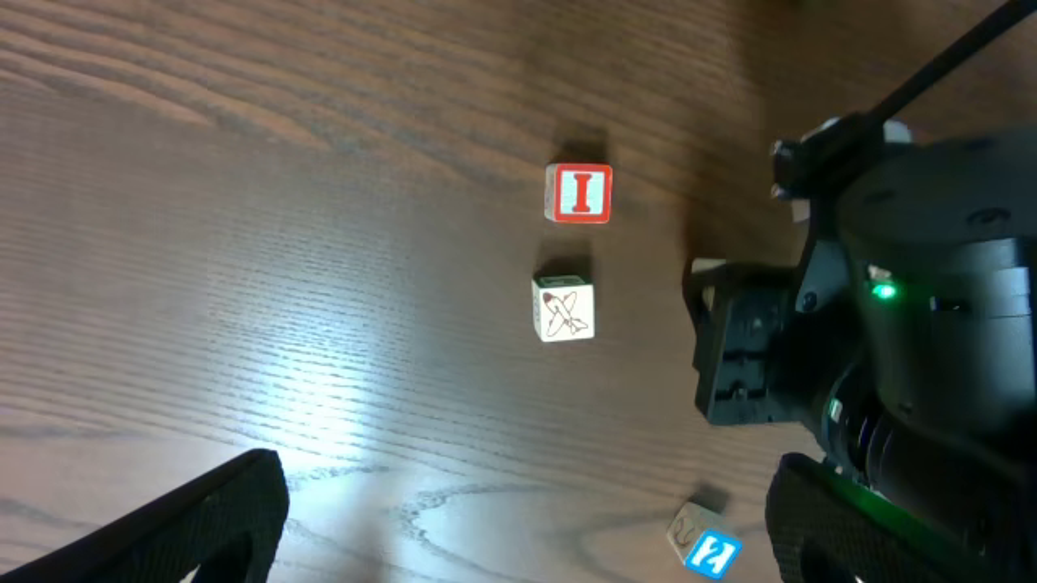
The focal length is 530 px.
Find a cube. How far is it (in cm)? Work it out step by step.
Position in the image: (563, 292)
Opposite edges: (562, 275), (565, 340)
Size in the image = sqrt((565 - 562)^2 + (340 - 275)^2) = 65 px
True size: about 3.6 cm
Distance = focal length * true size / size in the image = 530 * 3.6 / 65 = 29.4 cm
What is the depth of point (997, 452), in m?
0.12
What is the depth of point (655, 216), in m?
0.31
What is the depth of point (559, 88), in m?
0.29
